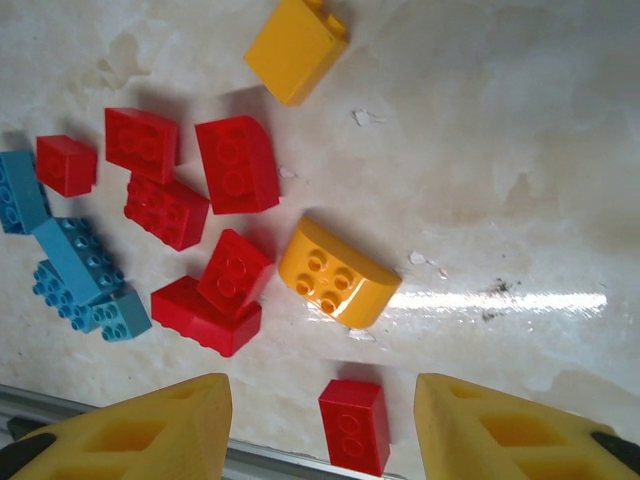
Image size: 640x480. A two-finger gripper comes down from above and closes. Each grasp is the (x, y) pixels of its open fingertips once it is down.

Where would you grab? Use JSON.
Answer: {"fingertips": [[120, 174], [209, 173]]}

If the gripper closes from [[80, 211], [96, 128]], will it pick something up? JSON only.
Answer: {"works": false, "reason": "blocked"}

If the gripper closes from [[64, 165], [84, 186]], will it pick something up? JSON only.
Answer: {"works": false, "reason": "too_narrow"}

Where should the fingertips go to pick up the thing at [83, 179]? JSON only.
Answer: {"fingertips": [[48, 128], [108, 161]]}

